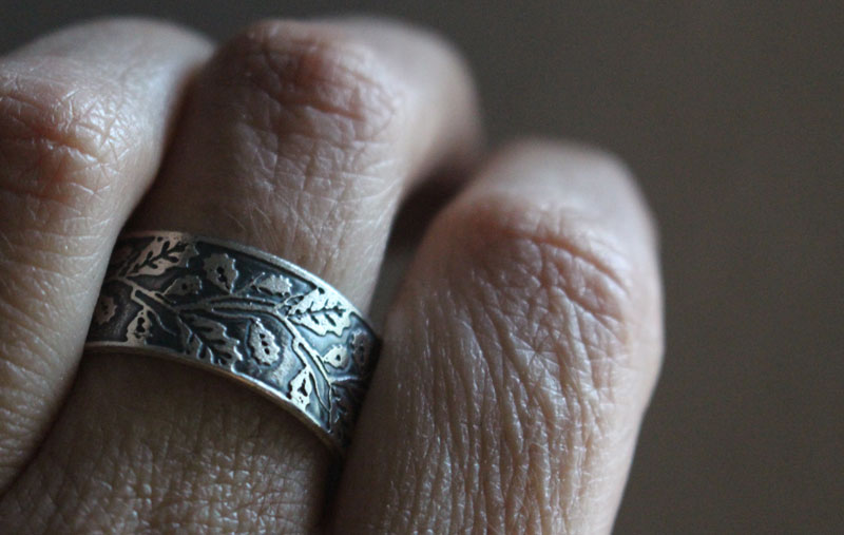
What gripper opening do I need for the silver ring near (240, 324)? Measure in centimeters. About 0.8 cm across.
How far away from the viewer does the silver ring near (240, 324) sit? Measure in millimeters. 76 mm.
